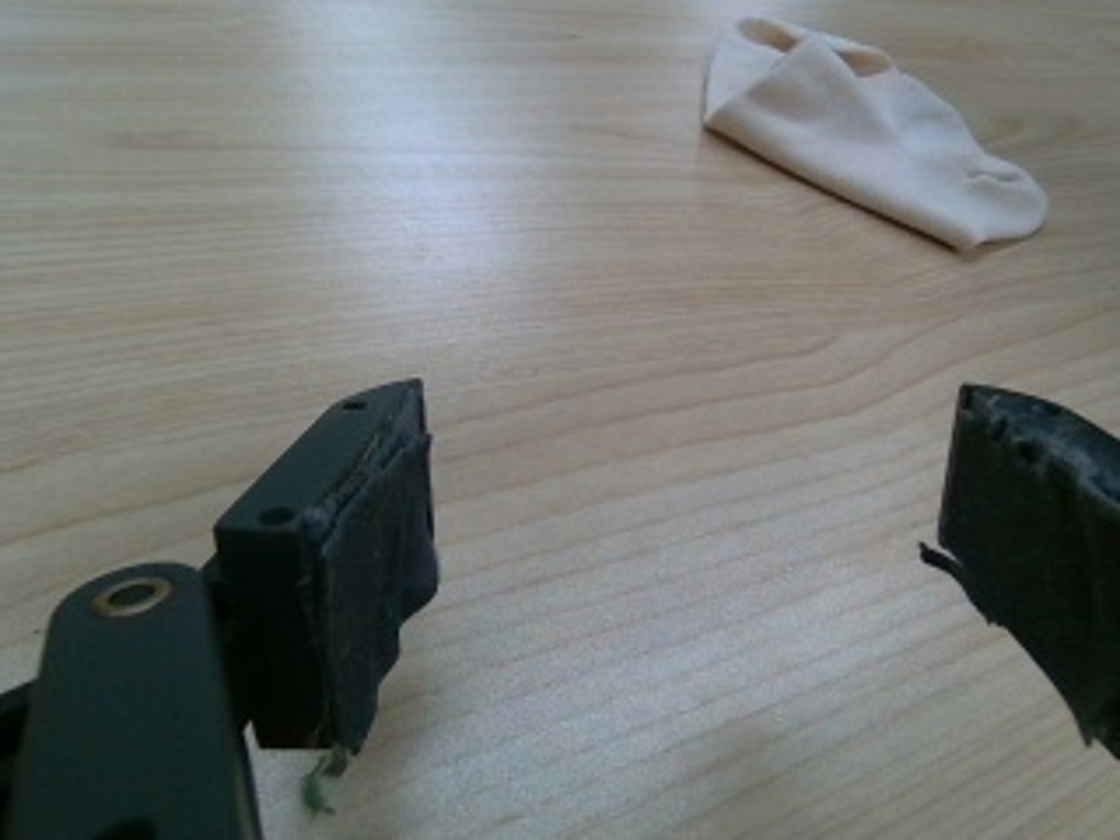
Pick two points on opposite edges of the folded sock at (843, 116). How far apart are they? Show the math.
Physical span ≈ 12.2 cm
Opposite edges: (715, 52), (1044, 216)
Span in pixels = √((1044 − 715)² + (216 − 52)²) = 368 px
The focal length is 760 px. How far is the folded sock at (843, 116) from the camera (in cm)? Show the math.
Distance = focal length × physical span ÷ span in pixels = 760 × 12.2 ÷ 368 = 25.2 cm
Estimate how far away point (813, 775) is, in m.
0.115
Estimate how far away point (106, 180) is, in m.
0.166
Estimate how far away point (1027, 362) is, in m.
0.196
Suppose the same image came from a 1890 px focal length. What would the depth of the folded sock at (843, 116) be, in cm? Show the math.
Distance = focal length × physical span ÷ span in pixels = 1890 × 12.2 ÷ 368 = 62.7 cm
